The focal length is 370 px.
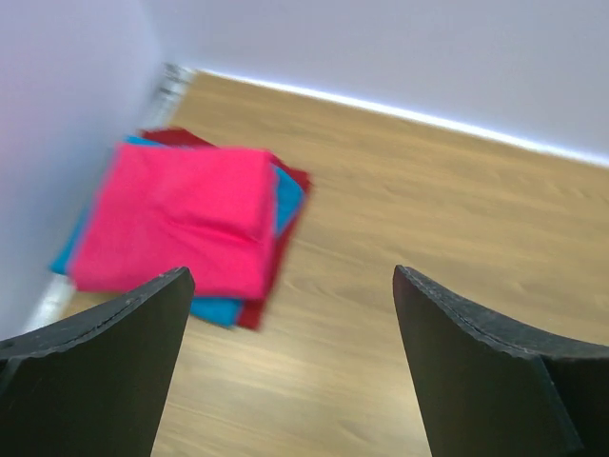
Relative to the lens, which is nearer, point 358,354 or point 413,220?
point 358,354

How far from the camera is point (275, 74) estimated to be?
60.2 cm

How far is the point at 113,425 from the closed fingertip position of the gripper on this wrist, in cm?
7.9

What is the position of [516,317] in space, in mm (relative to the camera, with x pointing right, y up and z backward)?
(262, -105, -462)

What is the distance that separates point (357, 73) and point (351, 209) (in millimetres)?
213

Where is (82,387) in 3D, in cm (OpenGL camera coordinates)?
(-4.7, -3.2, -7.7)

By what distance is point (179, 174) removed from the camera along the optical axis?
1.482 ft

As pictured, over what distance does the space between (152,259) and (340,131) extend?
0.332 metres

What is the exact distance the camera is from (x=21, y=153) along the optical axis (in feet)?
1.304

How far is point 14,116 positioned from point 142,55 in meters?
0.233

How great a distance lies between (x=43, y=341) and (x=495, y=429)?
9.3 cm

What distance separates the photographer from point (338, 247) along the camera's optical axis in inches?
19.37

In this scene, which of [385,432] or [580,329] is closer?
[385,432]

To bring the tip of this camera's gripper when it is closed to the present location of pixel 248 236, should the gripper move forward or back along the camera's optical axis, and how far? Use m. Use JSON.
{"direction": "forward", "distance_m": 0.281}

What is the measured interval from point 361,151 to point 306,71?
0.156m

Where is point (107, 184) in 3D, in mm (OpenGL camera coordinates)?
(-243, 60, -450)

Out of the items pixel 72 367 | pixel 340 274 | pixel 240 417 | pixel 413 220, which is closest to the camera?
pixel 72 367

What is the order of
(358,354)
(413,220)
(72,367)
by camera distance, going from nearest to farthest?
(72,367)
(358,354)
(413,220)

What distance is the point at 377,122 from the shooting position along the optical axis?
0.587m

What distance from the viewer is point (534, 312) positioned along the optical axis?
1.529 ft

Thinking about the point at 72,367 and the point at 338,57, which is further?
the point at 338,57

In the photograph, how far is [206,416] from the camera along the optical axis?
398 mm

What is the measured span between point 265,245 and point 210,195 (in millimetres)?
87

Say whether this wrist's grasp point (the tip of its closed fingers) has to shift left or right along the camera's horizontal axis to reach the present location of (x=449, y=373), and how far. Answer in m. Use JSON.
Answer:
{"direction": "right", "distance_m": 0.042}

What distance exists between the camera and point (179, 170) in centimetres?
45.4

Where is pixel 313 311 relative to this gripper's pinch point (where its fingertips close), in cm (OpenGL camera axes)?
(1.4, -7.8, -30.4)

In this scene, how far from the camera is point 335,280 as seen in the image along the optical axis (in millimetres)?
472
